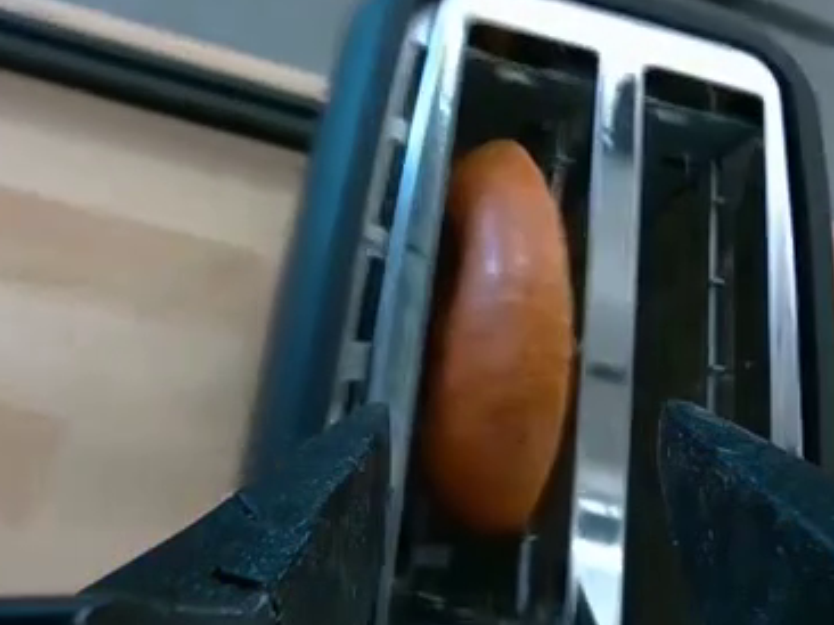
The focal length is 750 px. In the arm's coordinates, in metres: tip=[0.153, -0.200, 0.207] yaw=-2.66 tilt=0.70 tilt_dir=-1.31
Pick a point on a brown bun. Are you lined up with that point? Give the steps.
Brown bun: pixel (500, 331)
Spot straight below the gripper: (494, 474)
Gap right in the picture ≈ 0.001 m
Gap up in the picture ≈ 0.028 m
Picture right, in the arm's axes = (cos(yaw), sin(yaw)) = (cos(-2.66), sin(-2.66)) = (-0.886, -0.463)
Picture up, in the arm's axes = (-sin(yaw), cos(yaw)) = (0.463, -0.886)
Move = gap right × picture right + gap up × picture up = 0.001 × (-0.886, -0.463) + 0.028 × (0.463, -0.886) = (0.012, -0.025) m
New position = tip + move = (0.153, -0.200) + (0.012, -0.025) = (0.165, -0.225) m
Distance to move = √(0.012² + (-0.025)²) = 0.028 m
Lined up (within 0.02 m)? 0.028 ≥ 0.02, so no
